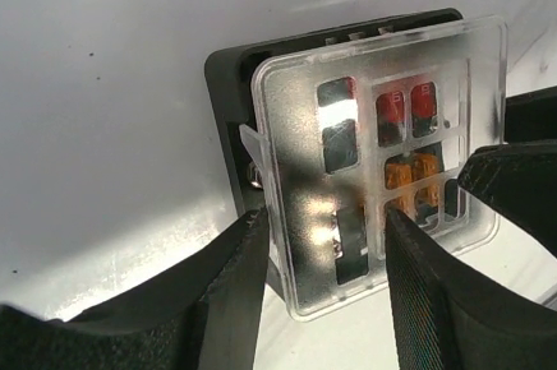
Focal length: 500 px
1. For this frame, decide whether the end effector is aligned with the uncovered fuse box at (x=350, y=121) to within 0.01 metres. Reply YES or NO.
NO
2. Tell me the along-axis distance from the gripper's tips to the uncovered fuse box. Round it.
0.02 metres
